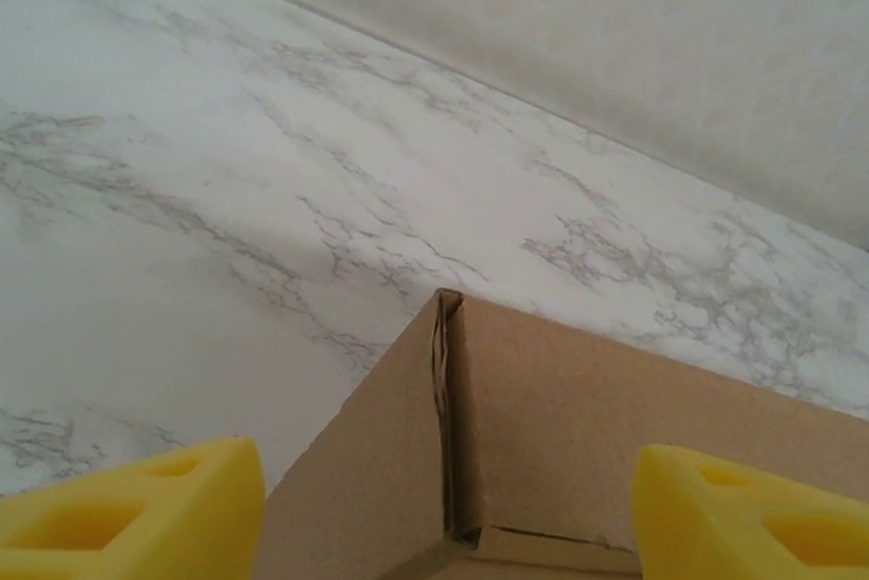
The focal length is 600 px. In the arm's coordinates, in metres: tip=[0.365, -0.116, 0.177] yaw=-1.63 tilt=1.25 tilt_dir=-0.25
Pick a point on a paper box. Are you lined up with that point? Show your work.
Paper box: pixel (568, 426)
Spot straight below the gripper: (417, 495)
Error right in the picture ≈ 0.026 m
Error up in the picture ≈ 0.015 m
Picture right, in the arm's axes = (cos(yaw), sin(yaw)) = (cos(-1.63), sin(-1.63)) = (-0.059, -0.998)
Picture up, in the arm's axes = (-sin(yaw), cos(yaw)) = (0.998, -0.059)
Move = error right · picture right + error up · picture up = 0.026 · (-0.059, -0.998) + 0.015 · (0.998, -0.059) = (0.013, -0.027) m
Goal = tip + move = (0.365, -0.116) + (0.013, -0.027) = (0.378, -0.143) m
Distance to move = √(0.013² + (-0.027)²) = 0.030 m
Lined up (within 0.02 m)? 0.030 ≥ 0.02, so no
